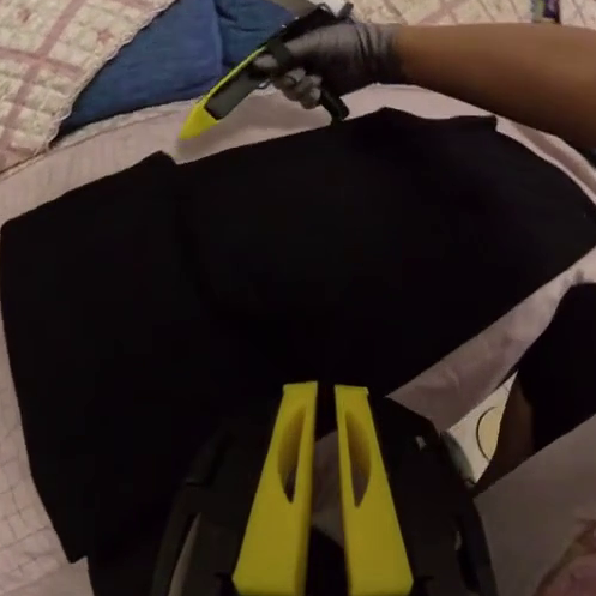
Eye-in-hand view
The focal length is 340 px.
Q1. What distance separates the surface at (x=289, y=228) from the camera?
A1. 0.420 m.

Q2. depth of the surface at (x=59, y=395)
A2. 0.274 m.

Q3. Is the distance from the camera to the surface at (x=266, y=164) smaller than the distance from the camera to the surface at (x=218, y=399)?
A3. No.

Q4. What's the range from the camera to the surface at (x=59, y=283)?
A4. 0.348 m.

Q5. How long would a straight line from the surface at (x=59, y=395) to the surface at (x=36, y=309) be?
A5. 0.117 m.

